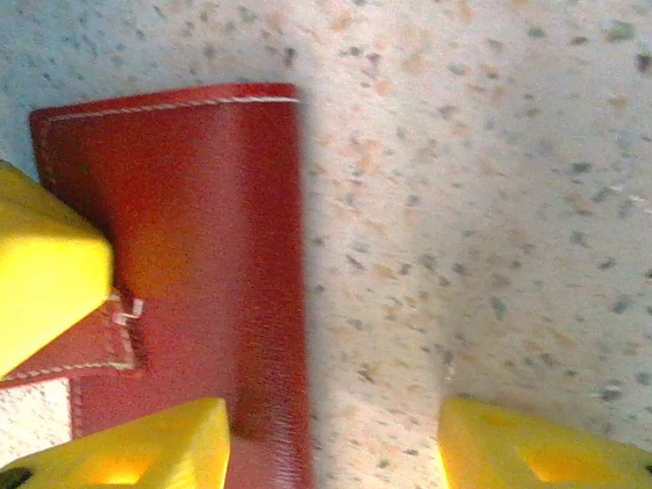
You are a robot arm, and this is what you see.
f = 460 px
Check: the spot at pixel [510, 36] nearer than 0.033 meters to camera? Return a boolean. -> false
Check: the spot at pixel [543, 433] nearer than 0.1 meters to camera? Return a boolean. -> true
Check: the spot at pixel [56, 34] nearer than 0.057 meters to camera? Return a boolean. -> false
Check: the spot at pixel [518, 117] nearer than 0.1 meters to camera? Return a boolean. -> true
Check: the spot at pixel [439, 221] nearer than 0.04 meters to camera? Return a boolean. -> false
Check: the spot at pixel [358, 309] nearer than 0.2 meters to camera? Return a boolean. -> true
